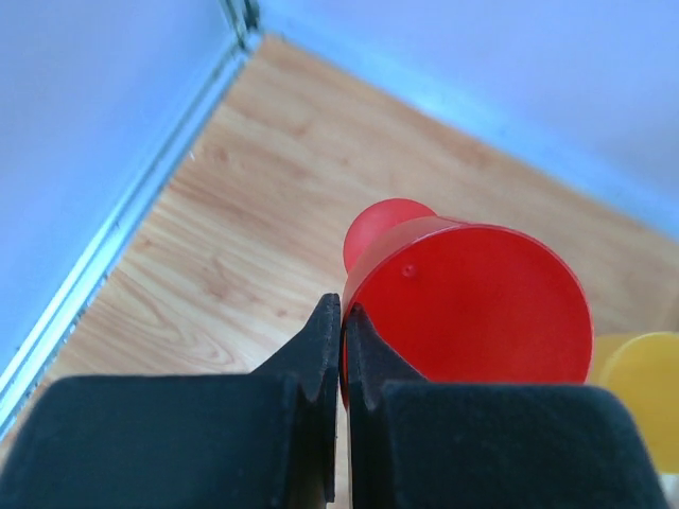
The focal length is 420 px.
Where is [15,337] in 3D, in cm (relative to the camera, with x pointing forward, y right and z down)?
(43.2, -34.9, 8.4)

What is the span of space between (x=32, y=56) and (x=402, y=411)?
15.97 inches

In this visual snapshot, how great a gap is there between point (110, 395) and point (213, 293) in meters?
0.408

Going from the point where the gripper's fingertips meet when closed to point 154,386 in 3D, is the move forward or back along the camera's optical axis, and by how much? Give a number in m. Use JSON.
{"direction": "back", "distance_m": 0.115}

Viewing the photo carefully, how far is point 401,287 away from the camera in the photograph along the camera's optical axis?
0.552 ft

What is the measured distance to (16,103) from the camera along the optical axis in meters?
0.319

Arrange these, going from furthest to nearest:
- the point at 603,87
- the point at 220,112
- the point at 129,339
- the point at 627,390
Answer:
the point at 220,112, the point at 129,339, the point at 603,87, the point at 627,390

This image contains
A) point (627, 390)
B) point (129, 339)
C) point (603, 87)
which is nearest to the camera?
point (627, 390)

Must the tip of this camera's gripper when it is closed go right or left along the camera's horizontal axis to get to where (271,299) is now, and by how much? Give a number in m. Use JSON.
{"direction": "left", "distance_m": 0.075}

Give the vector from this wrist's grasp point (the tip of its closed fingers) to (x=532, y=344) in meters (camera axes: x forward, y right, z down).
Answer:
(0.004, 0.070, 0.013)

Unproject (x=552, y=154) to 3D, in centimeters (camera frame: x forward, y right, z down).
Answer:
(45.5, 22.8, -11.5)

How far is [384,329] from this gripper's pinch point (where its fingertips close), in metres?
0.028

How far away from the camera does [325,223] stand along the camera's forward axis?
0.436 meters

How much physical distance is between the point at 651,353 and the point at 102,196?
518 mm

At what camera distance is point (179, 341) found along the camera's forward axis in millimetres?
415

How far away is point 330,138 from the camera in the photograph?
1.480 ft

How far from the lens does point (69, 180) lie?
15.88 inches

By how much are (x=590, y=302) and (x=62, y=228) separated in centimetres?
55.1

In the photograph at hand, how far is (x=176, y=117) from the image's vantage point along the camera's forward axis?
476 millimetres

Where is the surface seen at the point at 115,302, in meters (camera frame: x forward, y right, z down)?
(0.421, -0.237, 0.046)

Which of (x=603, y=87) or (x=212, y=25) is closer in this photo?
(x=603, y=87)

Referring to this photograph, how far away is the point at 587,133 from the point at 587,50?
0.101 metres

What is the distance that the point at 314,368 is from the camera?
8.5 centimetres

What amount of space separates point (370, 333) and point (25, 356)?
18.60 inches

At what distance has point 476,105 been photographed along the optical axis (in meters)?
0.452

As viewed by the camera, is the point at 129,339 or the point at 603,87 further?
the point at 129,339

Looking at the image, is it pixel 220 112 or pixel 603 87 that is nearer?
pixel 603 87
